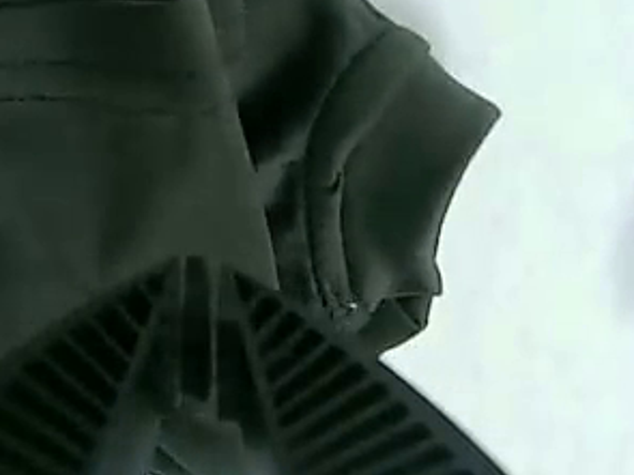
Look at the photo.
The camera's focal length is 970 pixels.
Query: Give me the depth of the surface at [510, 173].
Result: 0.206 m
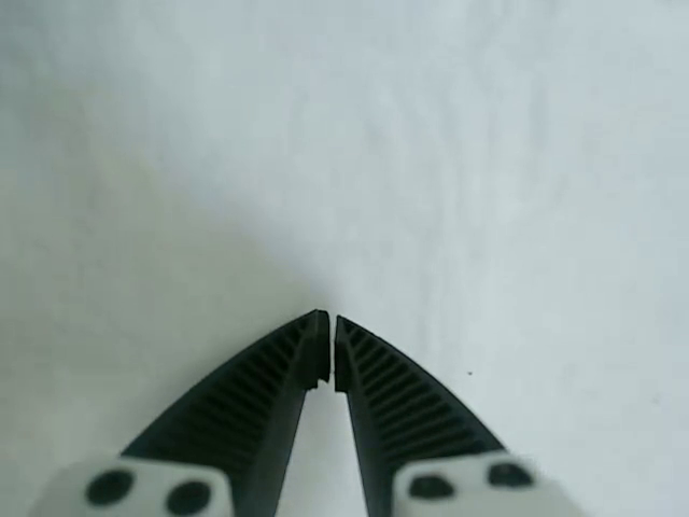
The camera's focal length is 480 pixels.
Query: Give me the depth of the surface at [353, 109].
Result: 0.120 m
